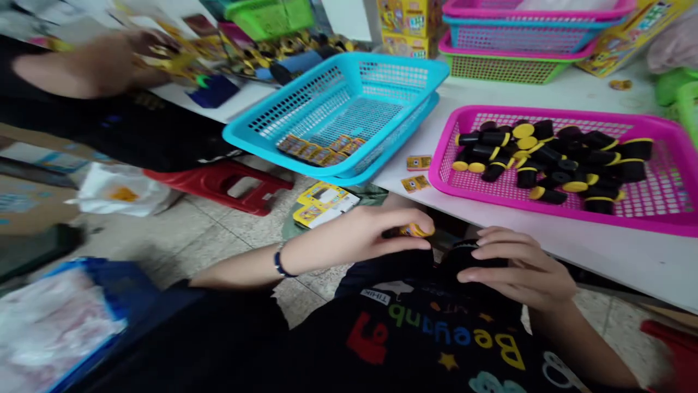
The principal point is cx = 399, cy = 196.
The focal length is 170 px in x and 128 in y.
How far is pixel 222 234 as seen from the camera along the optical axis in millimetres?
1244

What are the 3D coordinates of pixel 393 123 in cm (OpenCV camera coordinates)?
(-0.8, -13.6, 24.2)

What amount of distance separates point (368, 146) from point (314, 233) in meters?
0.153

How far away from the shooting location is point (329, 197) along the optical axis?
2.791 feet

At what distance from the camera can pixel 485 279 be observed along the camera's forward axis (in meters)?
0.166

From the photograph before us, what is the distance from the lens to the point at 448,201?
0.336 meters

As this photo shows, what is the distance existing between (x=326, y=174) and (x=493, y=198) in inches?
8.91

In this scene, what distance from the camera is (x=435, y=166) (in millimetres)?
275

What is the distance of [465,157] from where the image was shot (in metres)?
0.353

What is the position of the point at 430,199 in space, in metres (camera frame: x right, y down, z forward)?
(0.062, 0.006, 0.342)

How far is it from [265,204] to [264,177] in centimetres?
28.0

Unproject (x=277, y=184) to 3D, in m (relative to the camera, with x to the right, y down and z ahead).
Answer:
(-0.881, -0.121, 1.250)

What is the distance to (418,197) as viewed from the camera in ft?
1.135

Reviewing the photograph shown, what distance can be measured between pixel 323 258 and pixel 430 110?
0.392 metres

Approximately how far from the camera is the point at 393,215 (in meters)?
0.160

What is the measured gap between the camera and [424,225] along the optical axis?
0.177m

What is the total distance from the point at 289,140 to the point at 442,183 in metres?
0.310
